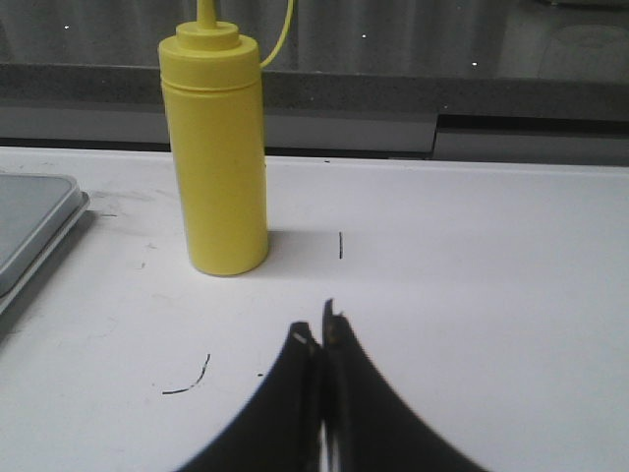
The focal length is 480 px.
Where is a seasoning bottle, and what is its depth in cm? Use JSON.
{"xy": [214, 147], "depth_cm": 30.5}
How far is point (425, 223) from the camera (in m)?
0.44
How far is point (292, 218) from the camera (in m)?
0.44
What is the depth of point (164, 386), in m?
0.28
